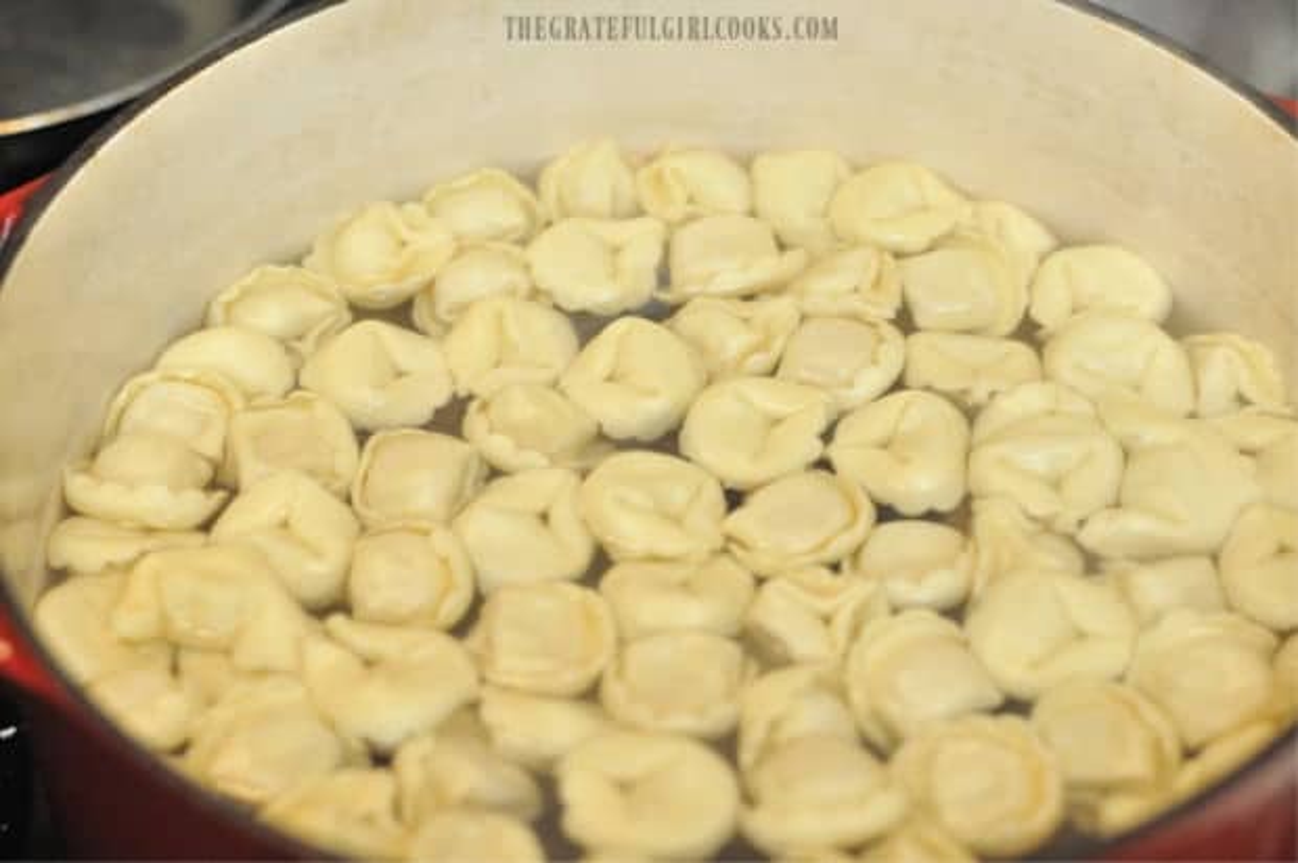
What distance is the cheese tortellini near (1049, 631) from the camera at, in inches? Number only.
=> 17.8
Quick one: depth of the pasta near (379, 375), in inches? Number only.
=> 19.7
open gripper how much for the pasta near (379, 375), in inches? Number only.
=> 1.1
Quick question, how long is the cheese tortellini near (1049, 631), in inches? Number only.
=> 1.1
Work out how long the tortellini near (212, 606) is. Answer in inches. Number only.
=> 1.3
